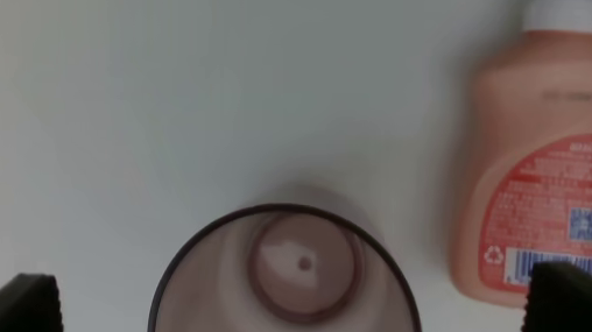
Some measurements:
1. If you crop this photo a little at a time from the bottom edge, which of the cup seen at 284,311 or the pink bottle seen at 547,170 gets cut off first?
the cup
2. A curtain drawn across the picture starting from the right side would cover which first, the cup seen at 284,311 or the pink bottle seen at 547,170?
the pink bottle
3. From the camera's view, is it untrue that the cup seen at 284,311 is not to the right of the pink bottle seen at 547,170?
no
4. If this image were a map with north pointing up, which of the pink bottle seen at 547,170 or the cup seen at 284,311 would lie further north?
the pink bottle
